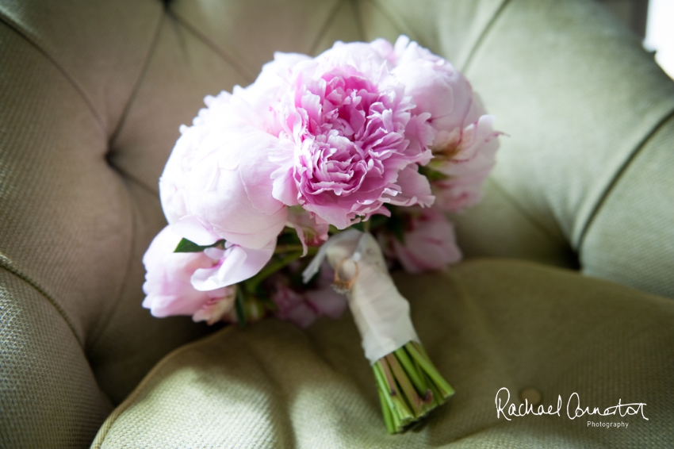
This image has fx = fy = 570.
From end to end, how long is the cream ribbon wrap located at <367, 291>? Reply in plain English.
The span of the cream ribbon wrap located at <367, 291> along its longest direction is 10.2 cm.
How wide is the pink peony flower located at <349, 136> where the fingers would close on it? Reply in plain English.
From the image, the width of the pink peony flower located at <349, 136> is estimated at 10.8 cm.
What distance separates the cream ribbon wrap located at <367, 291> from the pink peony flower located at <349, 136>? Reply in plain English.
From the cream ribbon wrap located at <367, 291> to the pink peony flower located at <349, 136> it is 14.3 cm.
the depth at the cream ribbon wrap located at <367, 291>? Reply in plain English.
The depth of the cream ribbon wrap located at <367, 291> is 44.4 cm.
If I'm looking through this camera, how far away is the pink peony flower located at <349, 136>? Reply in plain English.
Looking through the camera, the pink peony flower located at <349, 136> is about 35.2 cm away.
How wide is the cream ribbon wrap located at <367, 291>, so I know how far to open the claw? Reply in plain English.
The cream ribbon wrap located at <367, 291> is approximately 3.9 cm in width.
